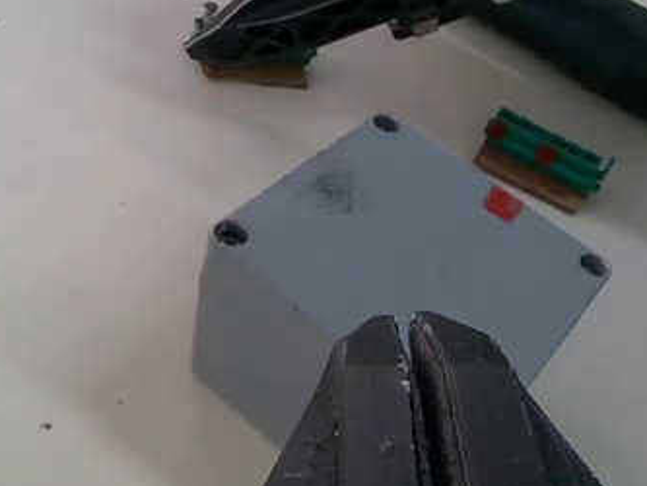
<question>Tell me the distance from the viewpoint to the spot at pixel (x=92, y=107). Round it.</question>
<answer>Estimated at 11 in.</answer>
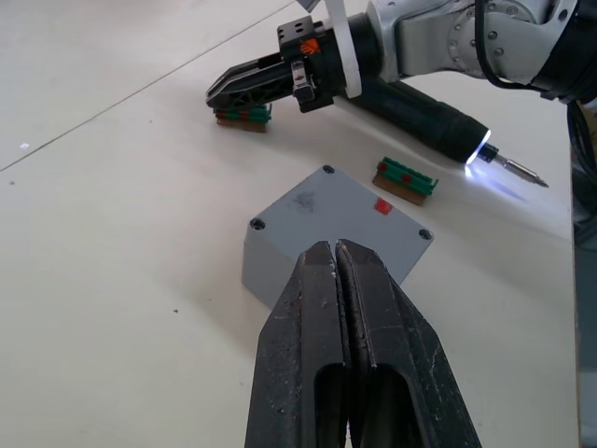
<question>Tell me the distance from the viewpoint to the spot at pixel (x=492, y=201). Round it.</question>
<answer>Estimated at 13 in.</answer>
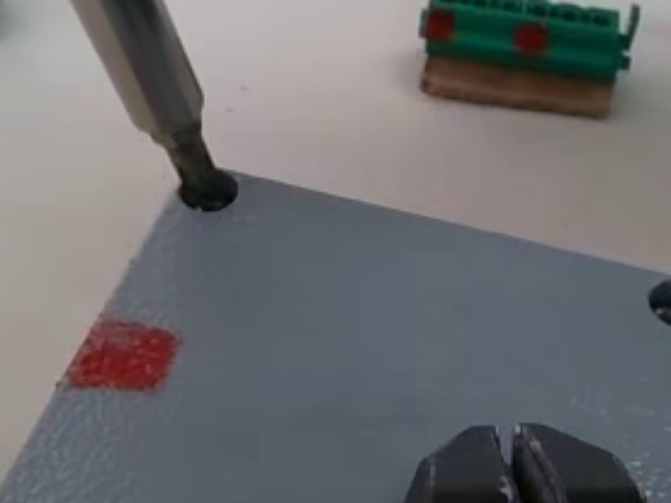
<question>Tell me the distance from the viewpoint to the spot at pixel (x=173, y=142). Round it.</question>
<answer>Estimated at 5 in.</answer>
